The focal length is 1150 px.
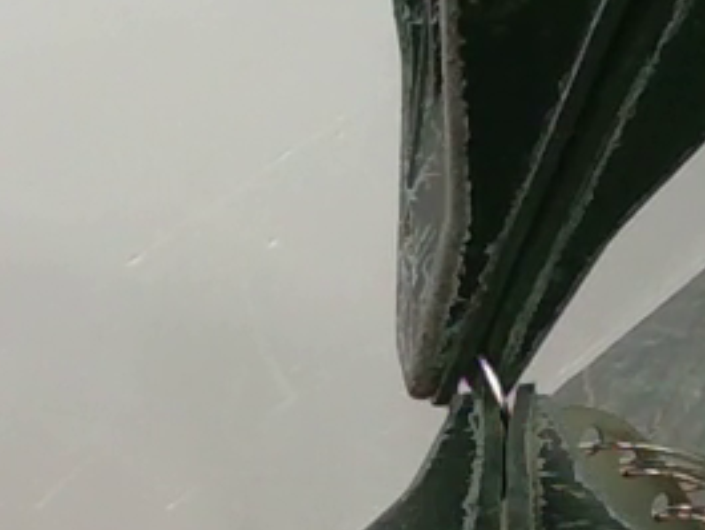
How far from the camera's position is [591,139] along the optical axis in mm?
122

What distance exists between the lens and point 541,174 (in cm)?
12.4

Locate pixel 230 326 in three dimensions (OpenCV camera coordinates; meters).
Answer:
(-0.071, 0.037, 0.710)

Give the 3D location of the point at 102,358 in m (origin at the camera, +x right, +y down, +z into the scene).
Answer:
(-0.141, 0.054, 0.689)

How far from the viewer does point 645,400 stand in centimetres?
70.6

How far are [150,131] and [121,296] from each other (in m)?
0.096

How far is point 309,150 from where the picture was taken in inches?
27.86

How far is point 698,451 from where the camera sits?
2.074ft

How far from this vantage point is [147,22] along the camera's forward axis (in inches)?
26.22

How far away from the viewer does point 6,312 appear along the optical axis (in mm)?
669

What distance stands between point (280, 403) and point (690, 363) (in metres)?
0.259

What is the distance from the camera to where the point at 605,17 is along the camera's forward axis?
4.48 inches

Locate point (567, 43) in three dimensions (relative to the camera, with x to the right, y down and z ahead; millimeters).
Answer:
(22, -22, 115)

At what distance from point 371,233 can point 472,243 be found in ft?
1.972

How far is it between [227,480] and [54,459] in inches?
4.03

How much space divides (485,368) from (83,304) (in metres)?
0.566

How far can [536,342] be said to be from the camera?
5.47 inches
